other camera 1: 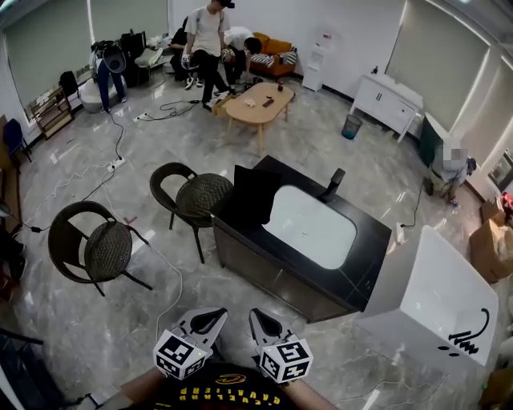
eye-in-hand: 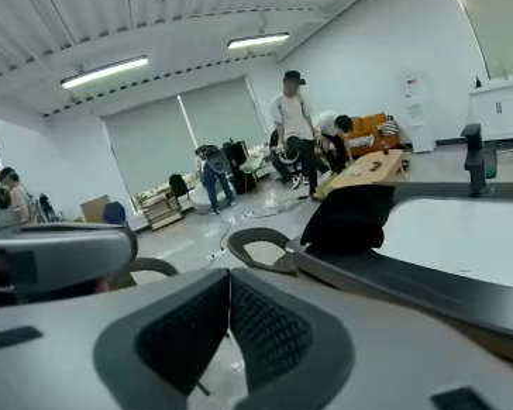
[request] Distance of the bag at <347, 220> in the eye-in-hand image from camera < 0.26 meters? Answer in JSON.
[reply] {"answer": false}
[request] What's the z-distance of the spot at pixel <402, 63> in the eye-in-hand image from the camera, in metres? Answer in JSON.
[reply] {"answer_m": 2.65}
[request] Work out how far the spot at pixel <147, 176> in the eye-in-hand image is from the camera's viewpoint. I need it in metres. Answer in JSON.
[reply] {"answer_m": 4.17}
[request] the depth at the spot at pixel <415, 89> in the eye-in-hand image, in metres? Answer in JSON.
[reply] {"answer_m": 2.57}
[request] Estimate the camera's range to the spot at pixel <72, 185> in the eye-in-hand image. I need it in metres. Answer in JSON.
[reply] {"answer_m": 3.36}
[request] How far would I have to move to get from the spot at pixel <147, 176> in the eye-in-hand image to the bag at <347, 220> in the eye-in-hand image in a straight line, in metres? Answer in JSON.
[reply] {"answer_m": 4.50}
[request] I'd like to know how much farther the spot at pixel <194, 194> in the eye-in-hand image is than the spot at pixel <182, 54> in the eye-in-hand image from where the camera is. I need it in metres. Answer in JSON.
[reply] {"answer_m": 1.12}
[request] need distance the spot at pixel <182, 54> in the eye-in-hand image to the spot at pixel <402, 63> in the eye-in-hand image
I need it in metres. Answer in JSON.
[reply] {"answer_m": 3.79}
